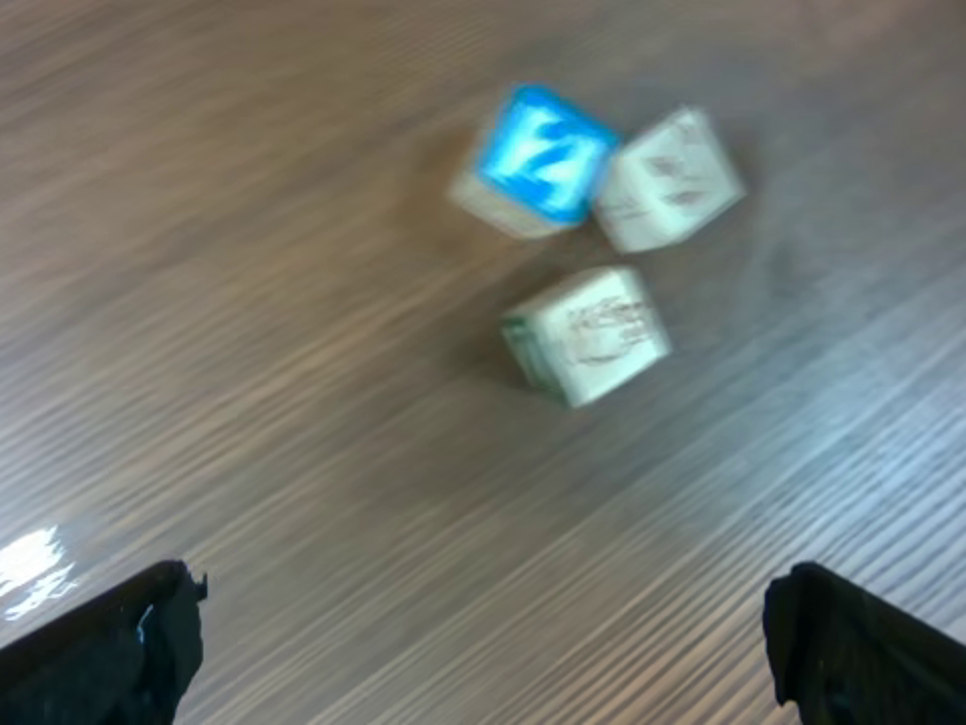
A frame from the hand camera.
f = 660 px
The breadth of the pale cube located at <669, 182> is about 44 millimeters.
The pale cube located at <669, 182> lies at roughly 185 millimeters from the camera.
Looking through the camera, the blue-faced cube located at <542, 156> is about 174 millimeters away.
